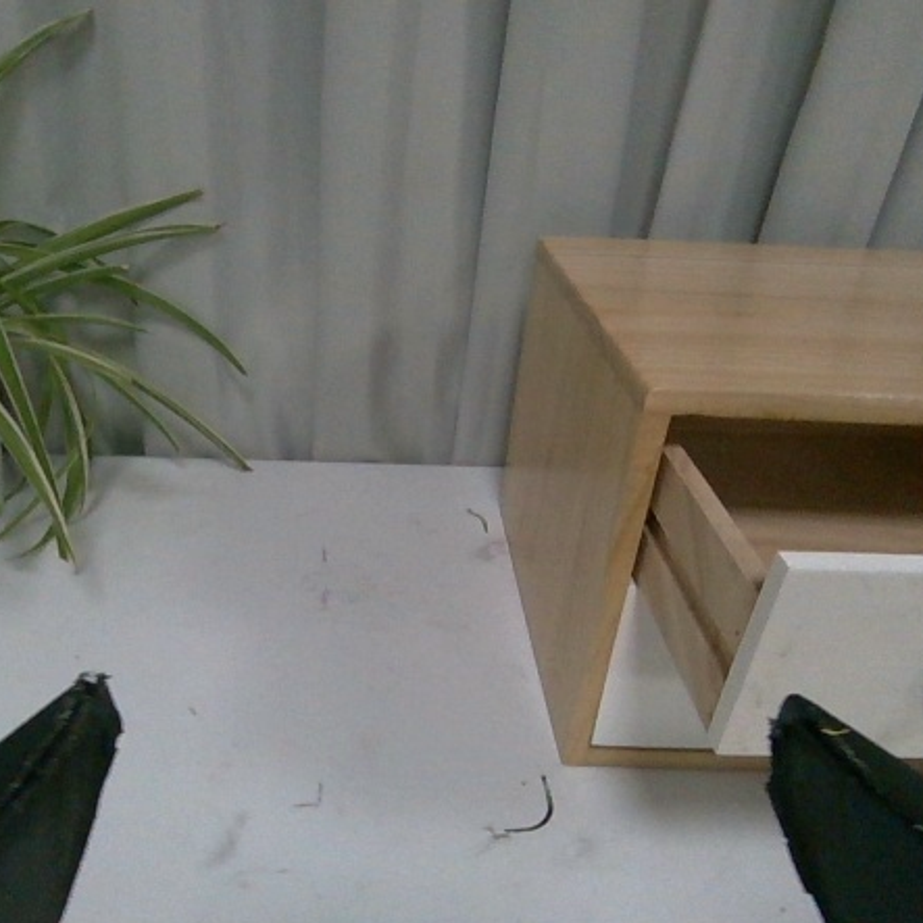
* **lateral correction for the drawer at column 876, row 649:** right
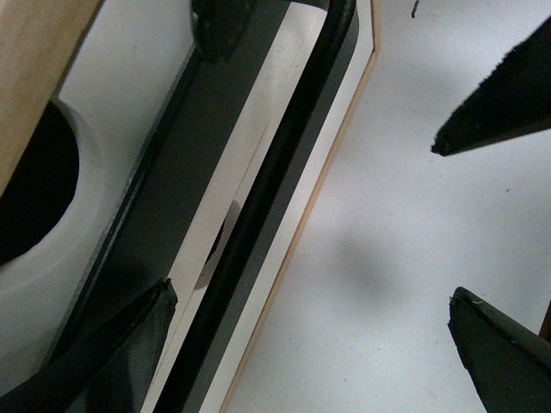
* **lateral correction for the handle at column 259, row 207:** left
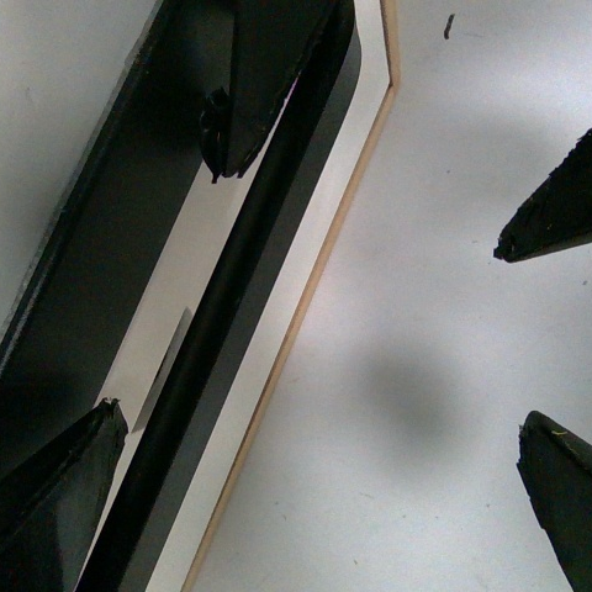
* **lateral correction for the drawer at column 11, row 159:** left
